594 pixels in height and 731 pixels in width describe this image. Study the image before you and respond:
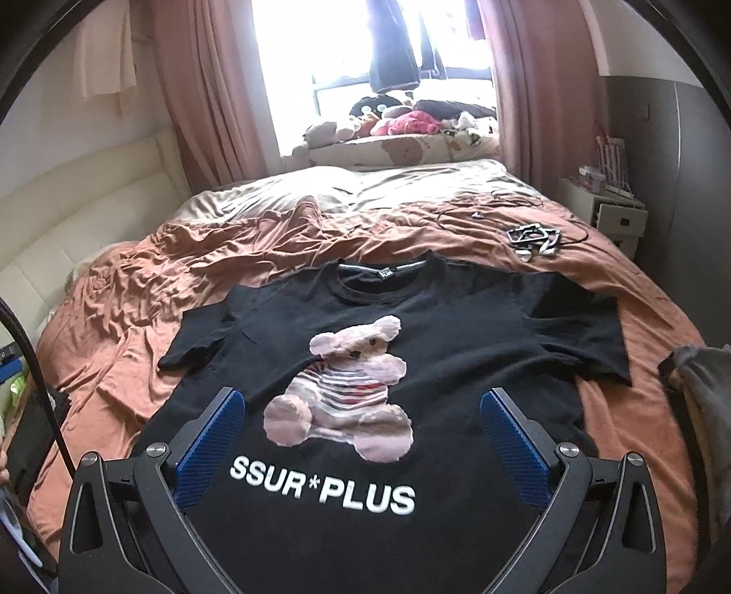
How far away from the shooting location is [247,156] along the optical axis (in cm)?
138.8

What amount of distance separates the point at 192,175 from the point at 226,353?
1.64 meters

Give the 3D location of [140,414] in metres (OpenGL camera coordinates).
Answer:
(-0.292, -0.140, -0.278)

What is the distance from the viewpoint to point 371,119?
5.215ft

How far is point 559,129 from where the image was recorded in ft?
3.45

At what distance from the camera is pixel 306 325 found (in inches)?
16.39

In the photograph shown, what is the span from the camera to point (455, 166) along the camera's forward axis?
1.18 meters

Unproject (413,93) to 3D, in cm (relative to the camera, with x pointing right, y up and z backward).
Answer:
(35.2, 149.9, -162.5)

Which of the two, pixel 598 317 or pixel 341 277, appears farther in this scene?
pixel 341 277

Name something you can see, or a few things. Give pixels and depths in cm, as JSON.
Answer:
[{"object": "bed", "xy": [137, 293], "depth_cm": 58.3}]

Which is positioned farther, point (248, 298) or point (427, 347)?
point (248, 298)

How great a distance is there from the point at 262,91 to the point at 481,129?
4.008 feet

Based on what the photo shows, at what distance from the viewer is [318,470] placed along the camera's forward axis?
0.23 meters

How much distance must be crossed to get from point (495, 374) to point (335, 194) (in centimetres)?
75.8

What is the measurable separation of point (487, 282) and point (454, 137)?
4.049ft

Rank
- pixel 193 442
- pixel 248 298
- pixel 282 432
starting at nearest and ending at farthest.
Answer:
pixel 193 442 → pixel 282 432 → pixel 248 298

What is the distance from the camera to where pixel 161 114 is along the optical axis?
1169 mm

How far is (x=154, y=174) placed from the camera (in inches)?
48.50
